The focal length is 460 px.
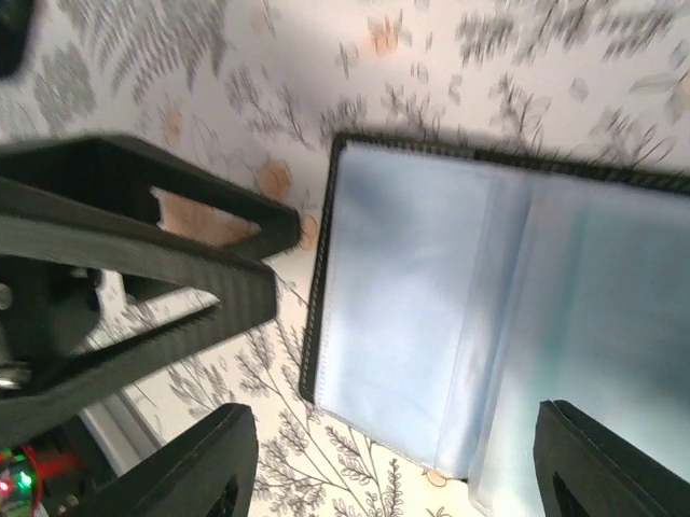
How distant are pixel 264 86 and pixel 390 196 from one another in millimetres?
76

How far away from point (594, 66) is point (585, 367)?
8.3 centimetres

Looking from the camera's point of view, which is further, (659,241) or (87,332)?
(87,332)

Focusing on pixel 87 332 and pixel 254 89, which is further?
pixel 254 89

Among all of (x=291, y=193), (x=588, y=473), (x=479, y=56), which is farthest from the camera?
(x=291, y=193)

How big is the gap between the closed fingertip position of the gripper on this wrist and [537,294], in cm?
6.3

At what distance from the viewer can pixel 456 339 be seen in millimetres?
147

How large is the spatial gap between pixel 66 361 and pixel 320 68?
0.126m

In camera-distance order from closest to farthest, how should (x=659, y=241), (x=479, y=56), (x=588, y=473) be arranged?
(x=588, y=473) < (x=659, y=241) < (x=479, y=56)

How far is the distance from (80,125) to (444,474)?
0.273 metres

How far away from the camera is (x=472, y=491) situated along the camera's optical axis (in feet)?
0.484

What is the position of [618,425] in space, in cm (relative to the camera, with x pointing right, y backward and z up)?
(7.5, -11.9, -4.6)

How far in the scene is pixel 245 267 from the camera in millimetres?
122

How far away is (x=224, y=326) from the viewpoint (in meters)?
0.126

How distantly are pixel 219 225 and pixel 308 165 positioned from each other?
0.059m

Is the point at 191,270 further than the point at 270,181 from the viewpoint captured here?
No

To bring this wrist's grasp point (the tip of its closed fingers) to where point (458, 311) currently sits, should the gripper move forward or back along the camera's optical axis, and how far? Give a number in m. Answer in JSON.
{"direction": "forward", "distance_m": 0.052}

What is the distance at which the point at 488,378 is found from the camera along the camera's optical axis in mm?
141

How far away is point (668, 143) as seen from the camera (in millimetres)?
109

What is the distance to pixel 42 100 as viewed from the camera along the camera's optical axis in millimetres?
311

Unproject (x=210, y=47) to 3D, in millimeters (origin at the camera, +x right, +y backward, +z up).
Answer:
(-59, -211, 93)

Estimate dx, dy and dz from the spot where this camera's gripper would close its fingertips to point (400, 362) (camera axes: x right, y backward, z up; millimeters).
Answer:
(8, -63, -1)

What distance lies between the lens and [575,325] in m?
0.125

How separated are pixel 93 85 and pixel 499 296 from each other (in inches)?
10.06

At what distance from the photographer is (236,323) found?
126mm

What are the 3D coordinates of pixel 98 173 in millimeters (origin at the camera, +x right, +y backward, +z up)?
(-88, -175, 30)

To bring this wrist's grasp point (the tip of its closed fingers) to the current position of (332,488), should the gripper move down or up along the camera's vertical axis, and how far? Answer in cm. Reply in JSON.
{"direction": "down", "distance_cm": 5.7}
